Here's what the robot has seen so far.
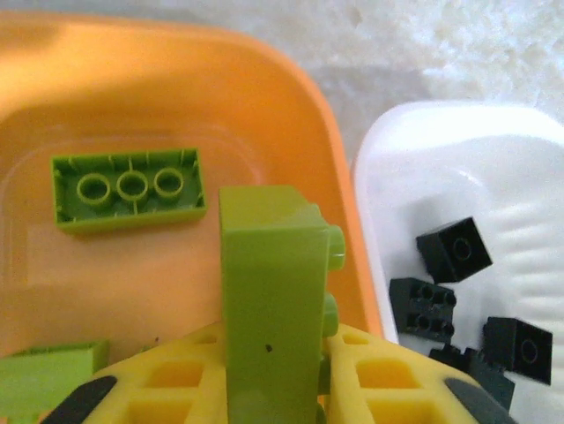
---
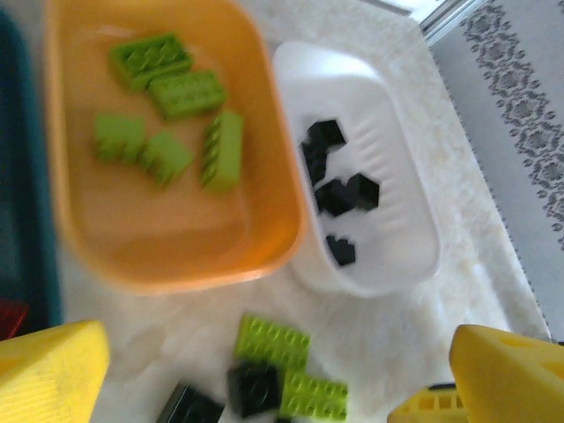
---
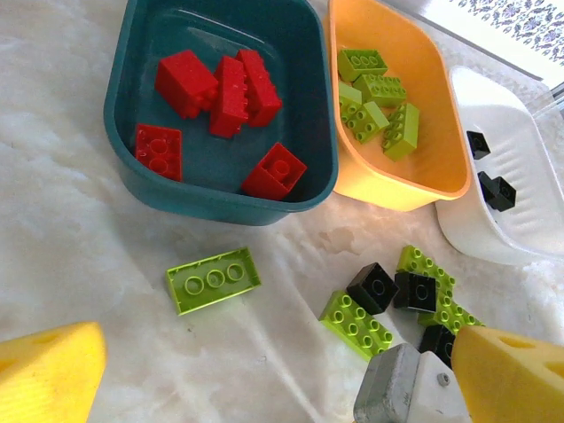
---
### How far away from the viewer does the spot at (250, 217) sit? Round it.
Looking through the camera, the spot at (250, 217) is about 26 cm away.

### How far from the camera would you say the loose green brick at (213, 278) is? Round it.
The loose green brick at (213, 278) sits 25 cm from the camera.

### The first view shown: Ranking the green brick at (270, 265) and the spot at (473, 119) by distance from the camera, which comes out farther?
Checking the green brick at (270, 265) against the spot at (473, 119), the farther from the camera turns out to be the spot at (473, 119).

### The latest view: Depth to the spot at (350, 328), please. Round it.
Relative to the camera, the spot at (350, 328) sits at a depth of 28 cm.

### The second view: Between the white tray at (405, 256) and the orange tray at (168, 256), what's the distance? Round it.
Between the white tray at (405, 256) and the orange tray at (168, 256), the distance is 24 cm.

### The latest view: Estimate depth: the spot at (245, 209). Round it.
The camera depth at the spot at (245, 209) is 24 cm.

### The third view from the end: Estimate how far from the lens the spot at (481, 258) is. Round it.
The spot at (481, 258) appears at a camera distance of 21 cm.

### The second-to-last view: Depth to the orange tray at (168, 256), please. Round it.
The depth of the orange tray at (168, 256) is 26 cm.

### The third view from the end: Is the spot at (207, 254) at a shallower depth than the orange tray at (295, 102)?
no

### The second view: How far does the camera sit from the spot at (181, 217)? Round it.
From where the picture was taken, the spot at (181, 217) is about 28 cm away.

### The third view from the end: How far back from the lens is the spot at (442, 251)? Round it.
The z-distance from the camera to the spot at (442, 251) is 20 cm.

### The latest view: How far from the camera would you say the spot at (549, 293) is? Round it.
From the lens, the spot at (549, 293) is about 45 cm away.

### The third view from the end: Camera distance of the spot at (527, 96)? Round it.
The depth of the spot at (527, 96) is 30 cm.

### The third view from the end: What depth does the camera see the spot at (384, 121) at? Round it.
From where the picture was taken, the spot at (384, 121) is about 16 cm away.

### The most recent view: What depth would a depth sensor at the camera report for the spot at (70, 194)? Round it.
The camera is separated from the spot at (70, 194) by 24 cm.

